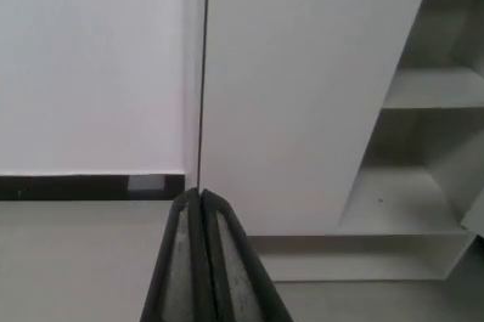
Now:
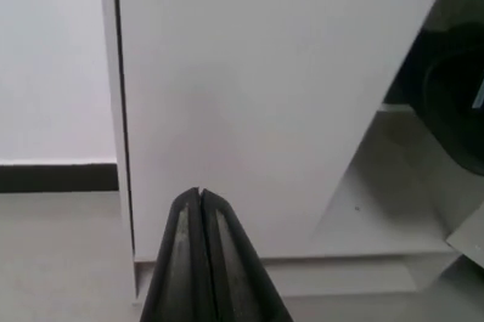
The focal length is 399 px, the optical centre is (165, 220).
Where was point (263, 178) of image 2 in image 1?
[304, 157]
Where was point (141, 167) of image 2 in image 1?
[215, 146]
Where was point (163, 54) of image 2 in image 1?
[238, 59]
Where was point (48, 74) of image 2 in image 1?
[129, 98]
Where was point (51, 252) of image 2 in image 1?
[122, 243]
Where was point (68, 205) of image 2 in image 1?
[134, 209]
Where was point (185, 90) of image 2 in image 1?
[251, 85]
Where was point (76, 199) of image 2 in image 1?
[140, 205]
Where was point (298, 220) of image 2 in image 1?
[332, 197]
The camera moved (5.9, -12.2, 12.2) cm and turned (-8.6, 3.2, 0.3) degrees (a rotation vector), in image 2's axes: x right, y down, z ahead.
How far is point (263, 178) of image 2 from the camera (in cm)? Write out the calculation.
Same point in image 1: (304, 157)
Lens distortion: small
Corrected for the turn = (304, 157) rotated by (8.6, -3.2, -0.3) degrees = (283, 95)
Disparity in y = 95 - 178 = -83 px
Pixels from centre = 95 - 220 = -125 px
Depth = (focal length * move down - pixels from centre * move ahead) / disparity = (399 * (-12.2) - (-125) * 12.2) / (-83) = (-4867.8 - (-1525)) / (-83) = -3342.8 / (-83) = 40.3 cm
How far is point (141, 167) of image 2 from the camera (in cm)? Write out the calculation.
Same point in image 1: (215, 146)
Lens distortion: small
Corrected for the turn = (215, 146) rotated by (8.6, -3.2, -0.3) degrees = (193, 82)
Disparity in y = 82 - 167 = -85 px
Pixels from centre = 82 - 220 = -138 px
Depth = (focal length * move down - pixels from centre * move ahead) / disparity = (399 * (-12.2) - (-138) * 12.2) / (-85) = (-4867.8 - (-1683.6)) / (-85) = -3184.2 / (-85) = 37.5 cm
